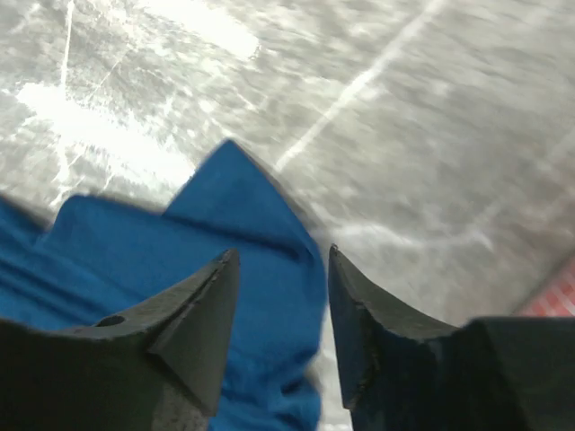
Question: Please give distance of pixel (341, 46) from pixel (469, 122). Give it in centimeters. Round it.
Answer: 9

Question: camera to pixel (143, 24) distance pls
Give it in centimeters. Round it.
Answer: 20

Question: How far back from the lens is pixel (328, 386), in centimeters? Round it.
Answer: 28

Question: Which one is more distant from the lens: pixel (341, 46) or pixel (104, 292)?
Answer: pixel (104, 292)

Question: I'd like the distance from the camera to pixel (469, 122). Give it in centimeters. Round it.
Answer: 20

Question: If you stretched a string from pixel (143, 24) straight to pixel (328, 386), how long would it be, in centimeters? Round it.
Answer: 28

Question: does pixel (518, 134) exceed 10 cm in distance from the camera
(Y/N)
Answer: Y

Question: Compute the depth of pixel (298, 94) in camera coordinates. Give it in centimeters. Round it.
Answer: 20

